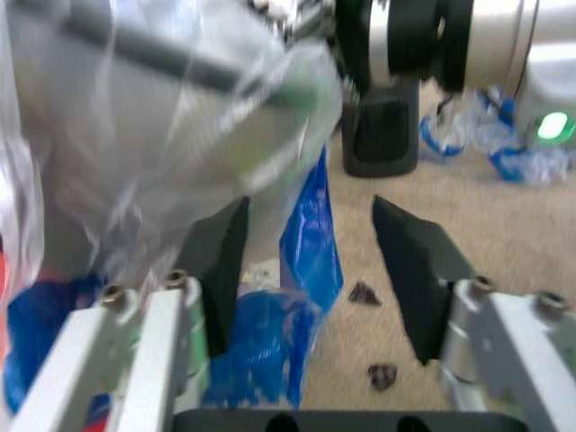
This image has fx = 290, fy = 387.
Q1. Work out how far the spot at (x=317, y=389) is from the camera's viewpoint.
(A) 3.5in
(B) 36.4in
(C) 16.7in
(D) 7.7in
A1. (C) 16.7in

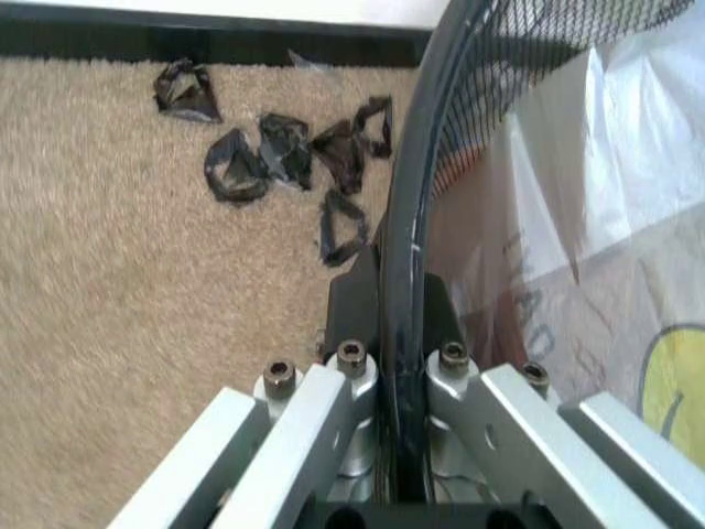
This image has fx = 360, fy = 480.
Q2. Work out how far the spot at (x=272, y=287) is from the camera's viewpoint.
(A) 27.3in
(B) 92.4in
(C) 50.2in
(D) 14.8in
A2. (D) 14.8in

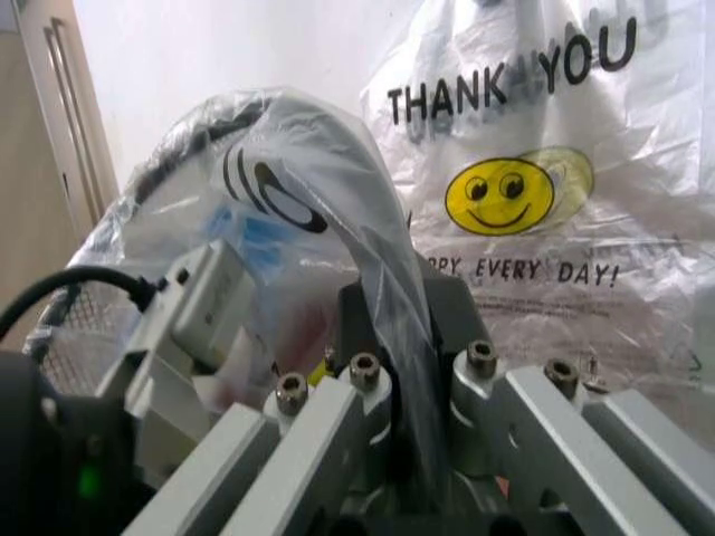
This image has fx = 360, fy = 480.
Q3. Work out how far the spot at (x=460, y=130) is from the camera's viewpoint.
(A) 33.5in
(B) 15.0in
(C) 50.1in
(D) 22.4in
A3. (B) 15.0in

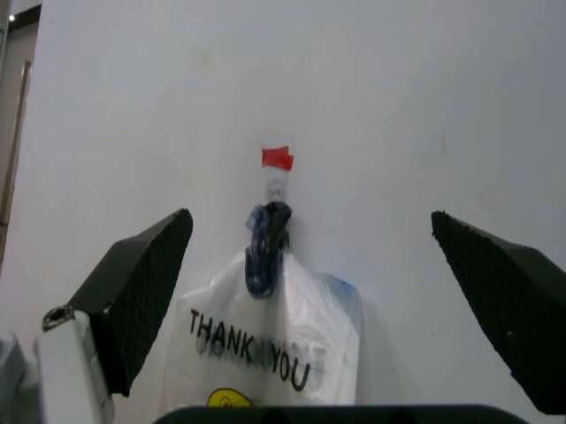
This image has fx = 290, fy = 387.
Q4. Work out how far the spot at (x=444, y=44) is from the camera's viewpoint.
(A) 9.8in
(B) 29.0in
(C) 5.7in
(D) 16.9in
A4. (D) 16.9in

